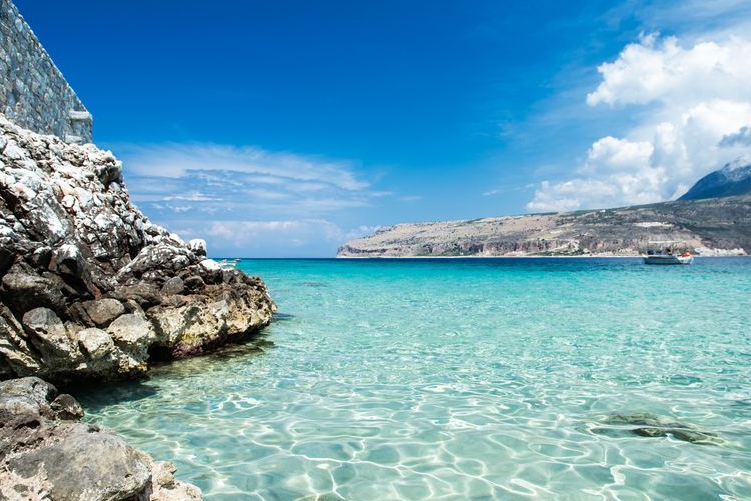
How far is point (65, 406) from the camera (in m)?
4.21
